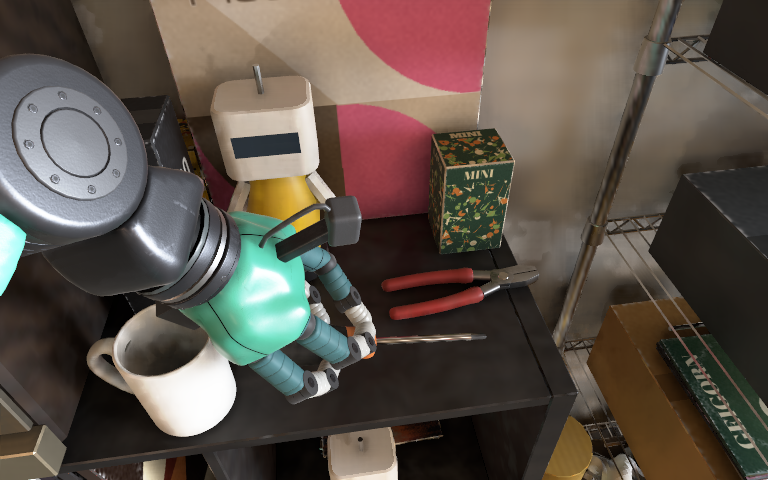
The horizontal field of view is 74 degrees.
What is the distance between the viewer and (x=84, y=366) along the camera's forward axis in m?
0.475

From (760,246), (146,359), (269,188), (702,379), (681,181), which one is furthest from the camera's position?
(702,379)

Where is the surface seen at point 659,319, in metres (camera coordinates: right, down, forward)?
(0.461, 0.133, 0.861)

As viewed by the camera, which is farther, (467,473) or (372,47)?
(467,473)

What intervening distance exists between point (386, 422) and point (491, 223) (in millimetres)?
255

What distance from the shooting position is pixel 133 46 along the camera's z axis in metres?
0.590

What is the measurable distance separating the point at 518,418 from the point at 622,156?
0.399m

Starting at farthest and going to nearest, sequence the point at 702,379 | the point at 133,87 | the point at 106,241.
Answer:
1. the point at 702,379
2. the point at 133,87
3. the point at 106,241

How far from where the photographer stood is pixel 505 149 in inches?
21.78

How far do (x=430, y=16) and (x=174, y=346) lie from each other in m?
0.399

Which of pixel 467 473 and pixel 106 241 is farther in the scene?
pixel 467 473

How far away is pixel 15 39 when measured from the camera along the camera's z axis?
423 millimetres

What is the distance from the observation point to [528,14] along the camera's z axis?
0.629 metres

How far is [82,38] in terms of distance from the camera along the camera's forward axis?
0.545m

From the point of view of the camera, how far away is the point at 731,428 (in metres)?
0.685

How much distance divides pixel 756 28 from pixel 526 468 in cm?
51.8

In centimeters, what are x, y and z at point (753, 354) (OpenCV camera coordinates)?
(42.2, 13.1, 58.7)

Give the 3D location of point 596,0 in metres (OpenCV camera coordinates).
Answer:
(0.260, -0.293, 0.629)

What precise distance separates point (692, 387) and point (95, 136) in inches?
31.72

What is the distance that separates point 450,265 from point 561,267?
429mm

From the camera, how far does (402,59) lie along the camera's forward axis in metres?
0.530

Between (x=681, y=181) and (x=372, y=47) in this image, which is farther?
(x=681, y=181)

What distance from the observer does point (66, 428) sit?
43.5cm
